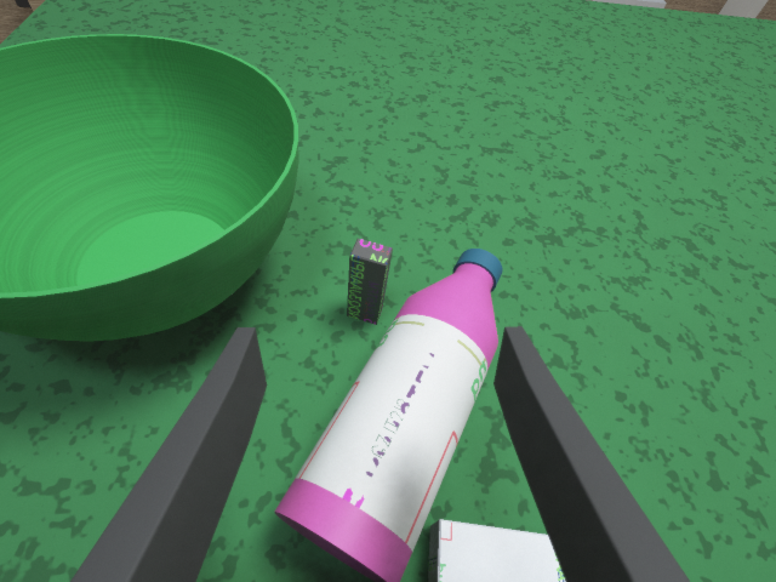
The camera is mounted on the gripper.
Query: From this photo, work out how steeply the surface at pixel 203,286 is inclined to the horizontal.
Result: 78°
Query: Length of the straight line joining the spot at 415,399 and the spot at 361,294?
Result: 0.09 m
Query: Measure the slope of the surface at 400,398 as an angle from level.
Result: 6°
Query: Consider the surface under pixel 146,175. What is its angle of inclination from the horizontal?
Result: 52°
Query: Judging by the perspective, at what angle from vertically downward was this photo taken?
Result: 36°
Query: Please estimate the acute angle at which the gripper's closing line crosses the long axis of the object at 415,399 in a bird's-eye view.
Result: 62°
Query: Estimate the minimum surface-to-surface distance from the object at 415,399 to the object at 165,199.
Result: 0.08 m
